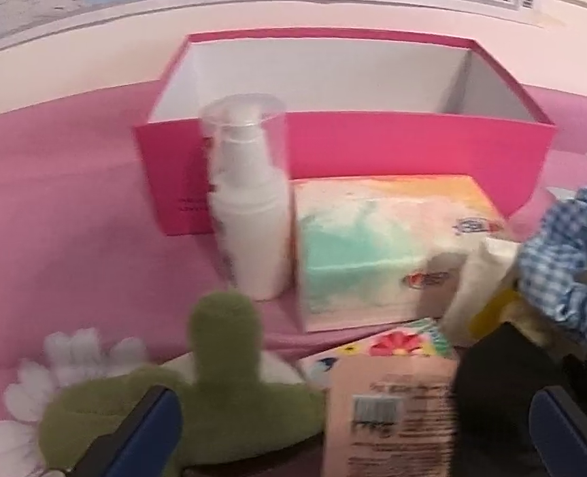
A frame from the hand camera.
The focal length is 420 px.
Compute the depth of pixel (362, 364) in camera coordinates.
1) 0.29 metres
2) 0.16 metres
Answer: 2
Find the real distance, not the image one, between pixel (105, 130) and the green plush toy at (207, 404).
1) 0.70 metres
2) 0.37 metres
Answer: 2
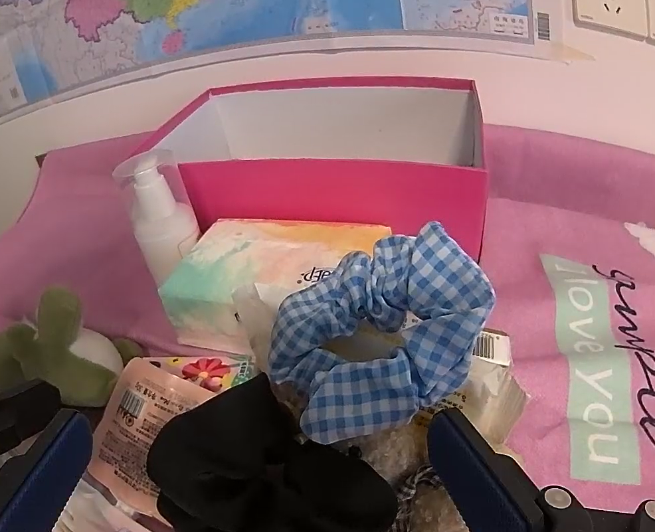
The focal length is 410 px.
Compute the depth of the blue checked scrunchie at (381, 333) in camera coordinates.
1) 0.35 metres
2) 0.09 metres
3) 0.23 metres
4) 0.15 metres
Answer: 4
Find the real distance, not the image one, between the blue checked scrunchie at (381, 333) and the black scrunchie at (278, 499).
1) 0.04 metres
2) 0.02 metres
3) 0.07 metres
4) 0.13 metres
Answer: 3
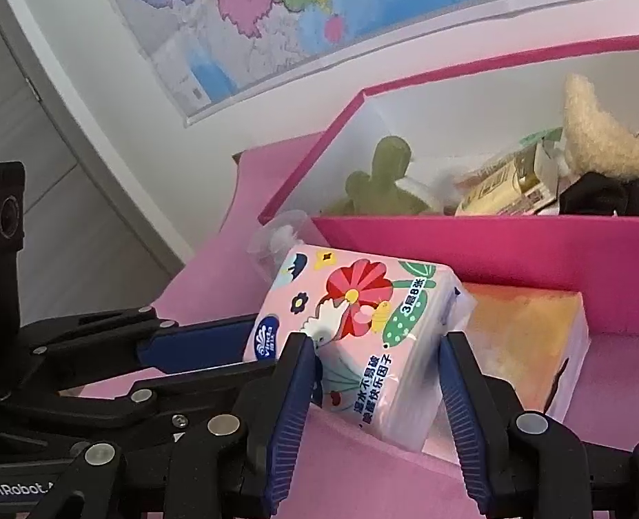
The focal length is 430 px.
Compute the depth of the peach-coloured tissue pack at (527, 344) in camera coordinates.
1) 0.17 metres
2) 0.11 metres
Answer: 1
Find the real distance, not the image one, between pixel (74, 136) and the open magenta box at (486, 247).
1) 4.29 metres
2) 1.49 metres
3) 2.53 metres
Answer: 2
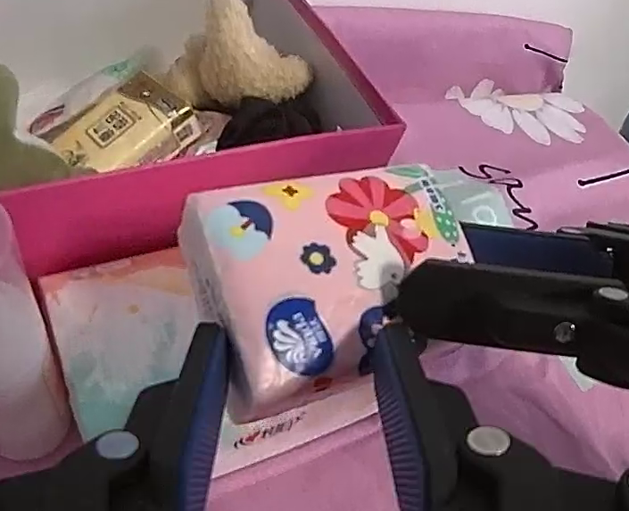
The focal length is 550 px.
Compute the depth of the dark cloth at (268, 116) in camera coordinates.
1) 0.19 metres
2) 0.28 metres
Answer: 2
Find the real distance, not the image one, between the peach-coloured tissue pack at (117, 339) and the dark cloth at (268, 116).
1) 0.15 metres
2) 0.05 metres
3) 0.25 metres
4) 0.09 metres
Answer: 1
